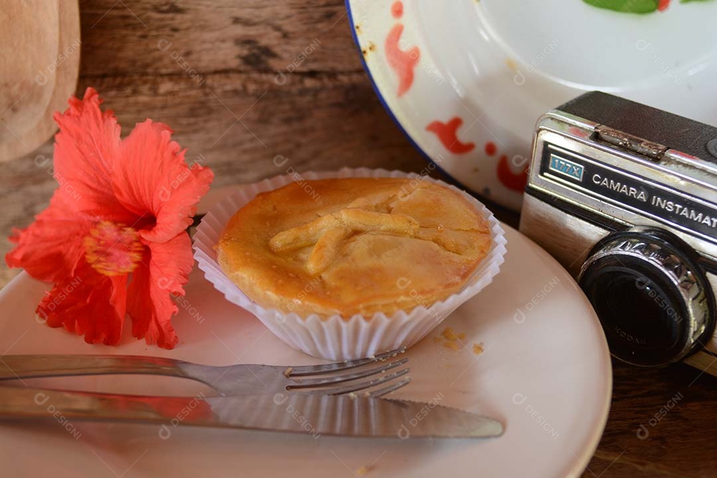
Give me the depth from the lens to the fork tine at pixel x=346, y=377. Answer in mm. Roughly 259 millimeters from the viewpoint.
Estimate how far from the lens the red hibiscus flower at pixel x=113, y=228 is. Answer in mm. 270 millimeters from the camera.
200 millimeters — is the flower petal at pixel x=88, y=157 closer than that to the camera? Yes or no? No.
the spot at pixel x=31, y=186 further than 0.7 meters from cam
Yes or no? No.
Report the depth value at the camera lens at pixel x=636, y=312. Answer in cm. About 27.4 centimeters.
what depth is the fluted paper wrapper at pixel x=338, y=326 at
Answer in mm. The fluted paper wrapper at pixel x=338, y=326 sits about 254 millimeters away.
